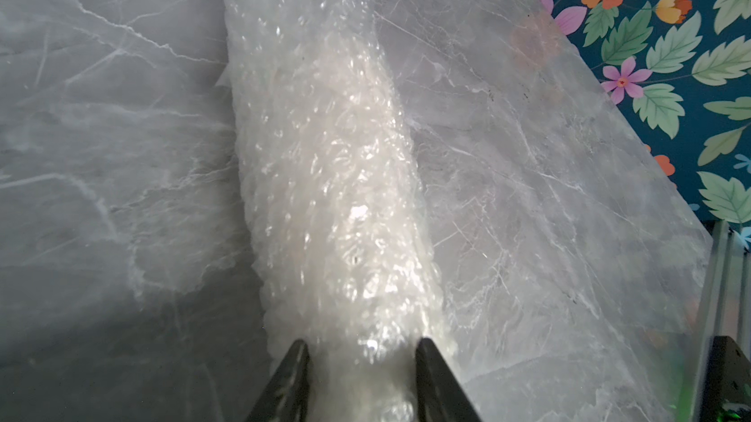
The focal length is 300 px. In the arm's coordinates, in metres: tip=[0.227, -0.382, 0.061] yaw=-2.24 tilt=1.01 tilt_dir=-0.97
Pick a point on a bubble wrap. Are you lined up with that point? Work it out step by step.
Bubble wrap: at (347, 270)
Going straight down, the gripper lands at: (369, 353)
Offset right in the image ≈ -0.013 m
Offset up in the image ≈ 0.021 m
Image right, in the arm's axes = (cos(yaw), sin(yaw)) = (cos(-2.24), sin(-2.24)) = (-0.620, -0.784)
Image up, in the arm's axes = (-sin(yaw), cos(yaw)) = (0.784, -0.620)
Move = offset right × image right + offset up × image up = -0.013 × (-0.620, -0.784) + 0.021 × (0.784, -0.620) = (0.025, -0.003) m
Goal = tip + move = (0.227, -0.382) + (0.025, -0.003) = (0.252, -0.385) m
Distance to move = √(0.025² + (-0.003)²) = 0.025 m
Lined up (within 0.02 m)? 0.025 ≥ 0.02, so no
